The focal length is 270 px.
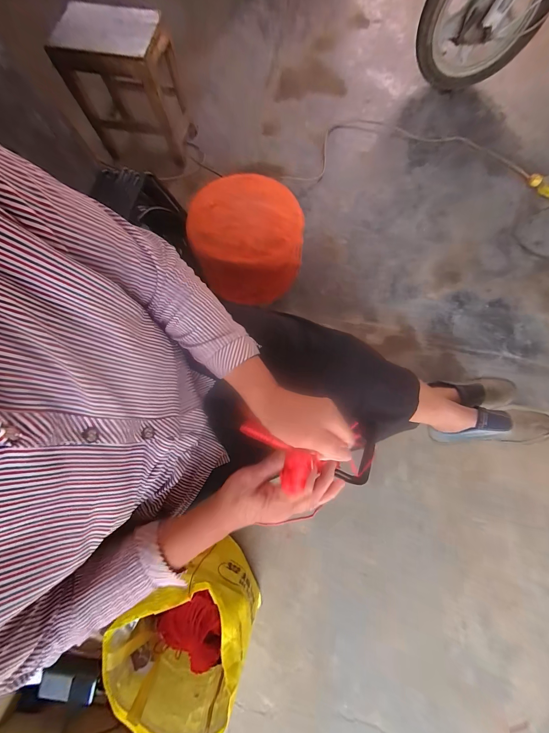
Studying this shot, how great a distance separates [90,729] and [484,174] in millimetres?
1916

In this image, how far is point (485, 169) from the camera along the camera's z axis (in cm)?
96.7

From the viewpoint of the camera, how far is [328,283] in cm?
91.8

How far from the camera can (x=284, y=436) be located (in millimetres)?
310

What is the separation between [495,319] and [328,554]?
89.0cm

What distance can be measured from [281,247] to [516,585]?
1.033 metres

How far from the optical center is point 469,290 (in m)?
0.878

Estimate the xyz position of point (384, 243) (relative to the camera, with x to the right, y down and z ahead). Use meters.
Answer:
(0.382, -0.428, 0.932)

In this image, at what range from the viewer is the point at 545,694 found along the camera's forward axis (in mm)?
650

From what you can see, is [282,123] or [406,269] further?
[282,123]

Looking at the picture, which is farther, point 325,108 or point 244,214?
point 325,108

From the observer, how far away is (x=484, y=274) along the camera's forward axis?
88.2cm

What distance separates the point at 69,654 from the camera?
2.165ft

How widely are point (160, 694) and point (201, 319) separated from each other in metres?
0.719

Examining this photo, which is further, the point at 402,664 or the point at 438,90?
the point at 438,90

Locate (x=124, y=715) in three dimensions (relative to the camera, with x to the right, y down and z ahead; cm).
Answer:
(-24.7, 57.5, 45.7)

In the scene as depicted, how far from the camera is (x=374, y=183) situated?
0.986 m

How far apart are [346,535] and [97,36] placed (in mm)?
1549

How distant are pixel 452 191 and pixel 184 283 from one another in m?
1.139

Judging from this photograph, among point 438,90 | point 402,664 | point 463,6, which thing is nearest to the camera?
point 402,664

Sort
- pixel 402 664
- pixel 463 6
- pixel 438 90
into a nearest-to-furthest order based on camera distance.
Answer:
pixel 402 664, pixel 463 6, pixel 438 90

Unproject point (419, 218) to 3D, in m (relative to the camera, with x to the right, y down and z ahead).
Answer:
(0.519, -0.532, 0.960)

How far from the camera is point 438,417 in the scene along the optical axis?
627 millimetres
